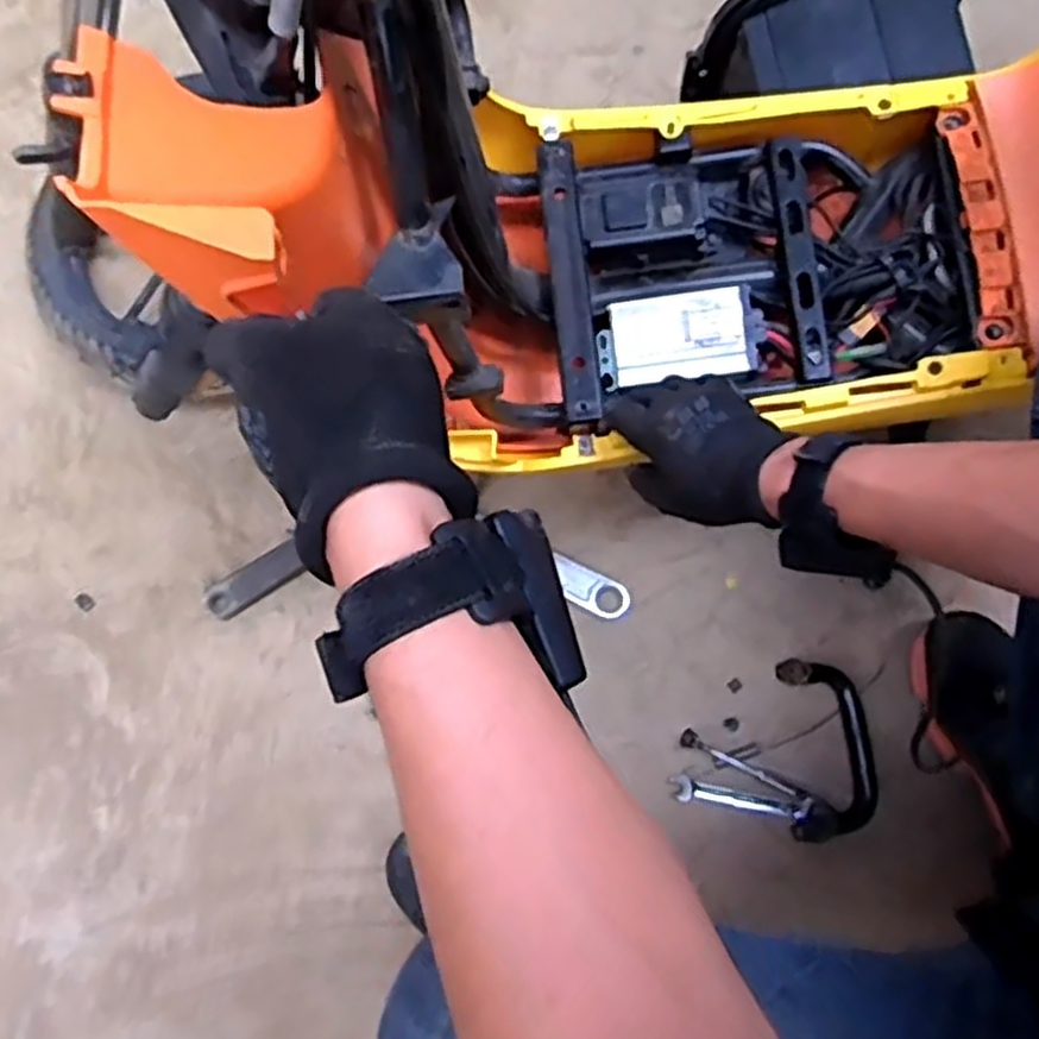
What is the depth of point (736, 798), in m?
0.756
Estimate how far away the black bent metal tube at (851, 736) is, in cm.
75.6
